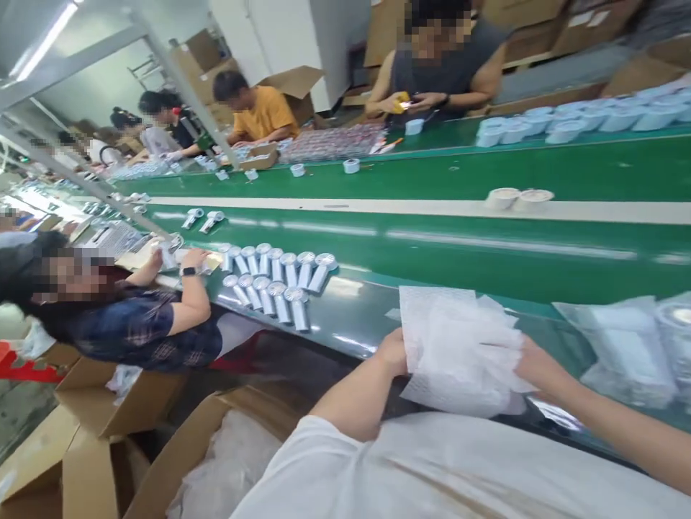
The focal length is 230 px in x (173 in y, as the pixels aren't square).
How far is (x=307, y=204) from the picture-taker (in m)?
0.963

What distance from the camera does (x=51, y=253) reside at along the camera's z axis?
34.1 centimetres

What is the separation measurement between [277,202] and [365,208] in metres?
0.382

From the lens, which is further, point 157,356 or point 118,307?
point 157,356

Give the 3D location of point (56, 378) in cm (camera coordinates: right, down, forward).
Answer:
(-271.0, 155.4, 137.6)

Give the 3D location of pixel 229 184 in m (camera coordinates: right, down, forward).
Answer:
(-0.790, -0.710, 1.442)

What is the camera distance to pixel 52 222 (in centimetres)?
139.4

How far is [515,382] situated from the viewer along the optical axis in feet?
1.390

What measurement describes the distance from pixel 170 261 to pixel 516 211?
1149 mm

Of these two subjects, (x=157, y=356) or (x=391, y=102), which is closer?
(x=157, y=356)

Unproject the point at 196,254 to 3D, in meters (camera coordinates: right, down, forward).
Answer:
(-0.548, -0.027, 0.734)

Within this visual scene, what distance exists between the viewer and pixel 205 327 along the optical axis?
764 millimetres

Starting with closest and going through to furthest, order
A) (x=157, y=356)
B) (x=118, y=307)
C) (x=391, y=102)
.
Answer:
(x=118, y=307)
(x=157, y=356)
(x=391, y=102)

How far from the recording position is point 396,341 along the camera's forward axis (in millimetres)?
512

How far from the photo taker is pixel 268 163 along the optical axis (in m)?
1.198

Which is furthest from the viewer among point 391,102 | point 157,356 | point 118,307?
point 391,102

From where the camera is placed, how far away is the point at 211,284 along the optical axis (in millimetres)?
784

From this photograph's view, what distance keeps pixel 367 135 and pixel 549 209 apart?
0.741 metres

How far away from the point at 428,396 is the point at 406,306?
204 millimetres

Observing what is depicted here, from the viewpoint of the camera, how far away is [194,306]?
0.663 metres

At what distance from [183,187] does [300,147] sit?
3.760 ft

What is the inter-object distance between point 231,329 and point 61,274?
2.048 ft
